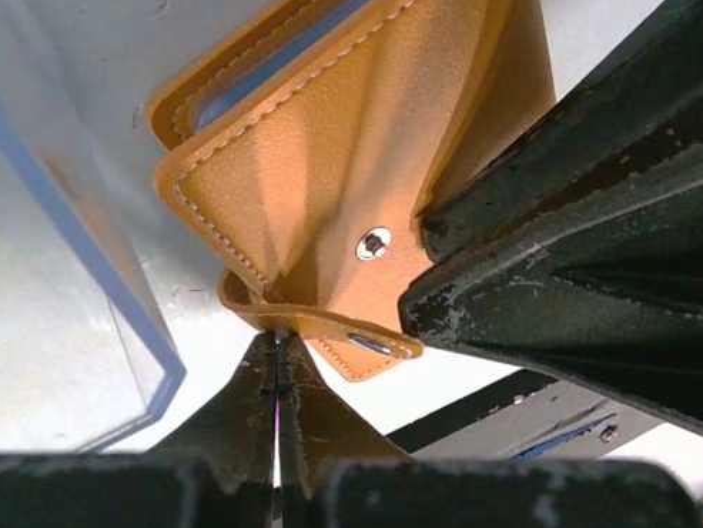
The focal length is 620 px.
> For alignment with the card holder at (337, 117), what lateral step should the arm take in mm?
About 11 mm right, I think.
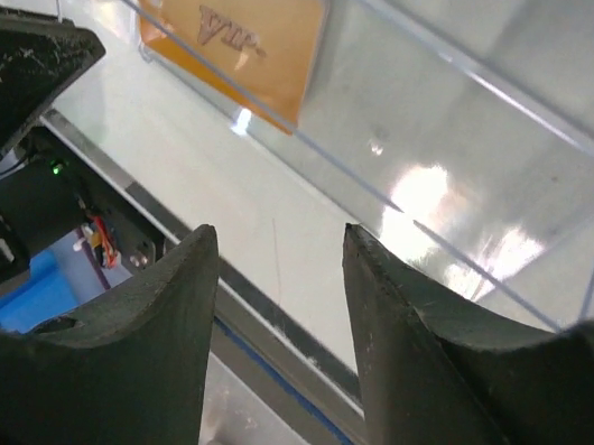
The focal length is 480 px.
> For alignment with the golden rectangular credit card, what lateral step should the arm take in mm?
About 19 mm left, I think.
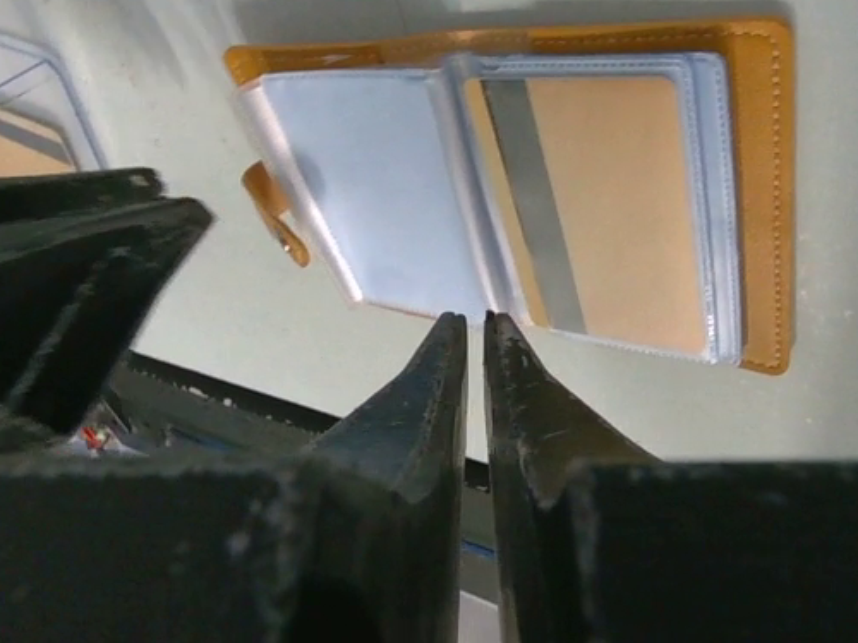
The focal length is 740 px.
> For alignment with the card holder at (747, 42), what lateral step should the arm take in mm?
About 57 mm right, I think.
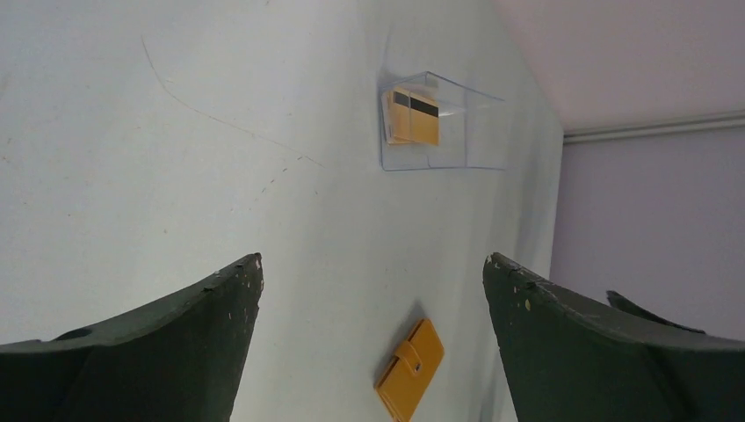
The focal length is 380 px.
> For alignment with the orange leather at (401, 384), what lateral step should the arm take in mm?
About 31 mm right, I think.
